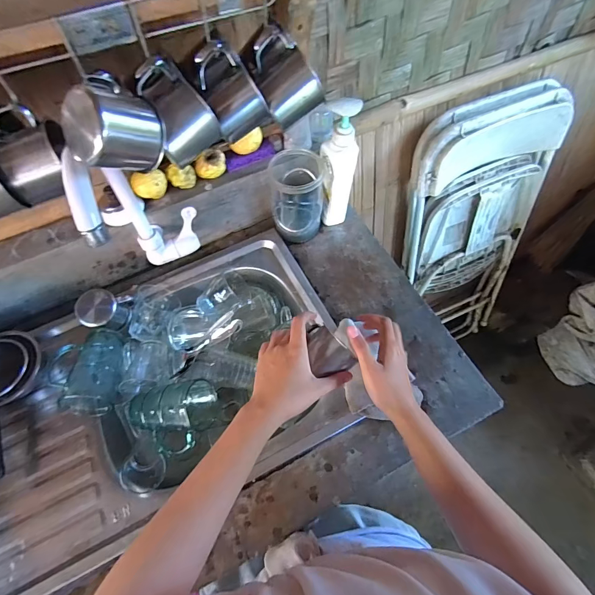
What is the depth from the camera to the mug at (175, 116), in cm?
35.6
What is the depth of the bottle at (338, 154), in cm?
60.7
